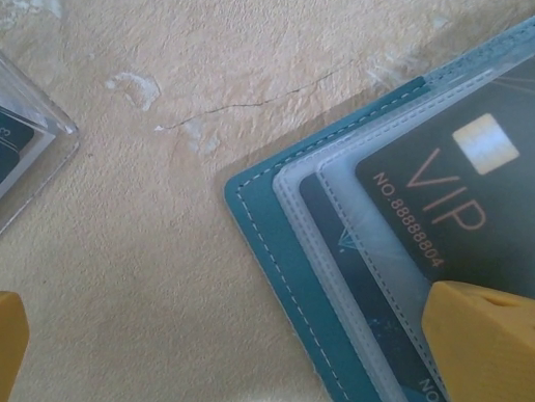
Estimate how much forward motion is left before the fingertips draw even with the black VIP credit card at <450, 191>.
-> 0.007 m.
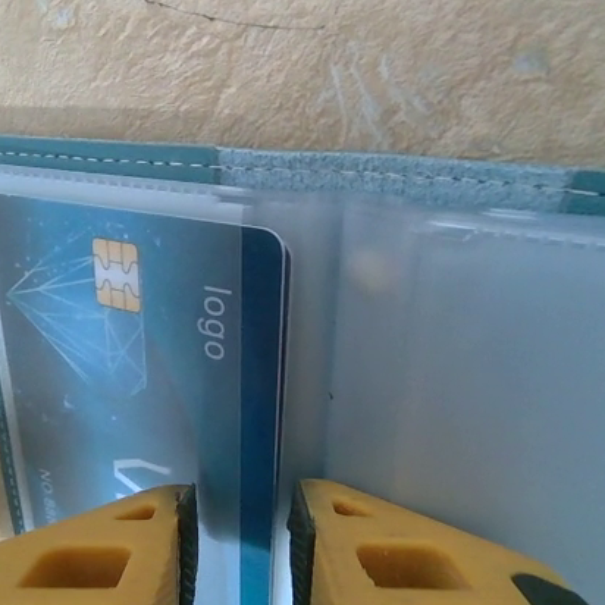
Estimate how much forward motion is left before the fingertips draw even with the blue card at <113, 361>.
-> 0.013 m.
